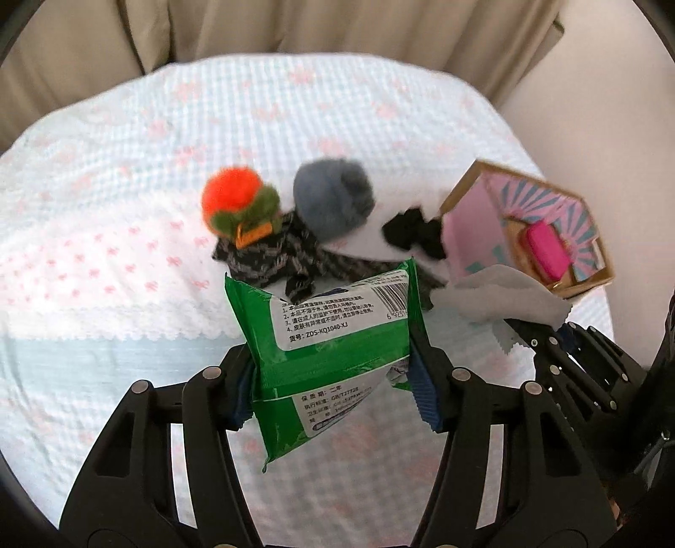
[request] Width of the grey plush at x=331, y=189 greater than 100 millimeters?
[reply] No.
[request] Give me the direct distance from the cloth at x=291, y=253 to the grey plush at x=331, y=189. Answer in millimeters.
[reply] 70
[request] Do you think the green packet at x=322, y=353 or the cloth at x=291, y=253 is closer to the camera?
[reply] green packet
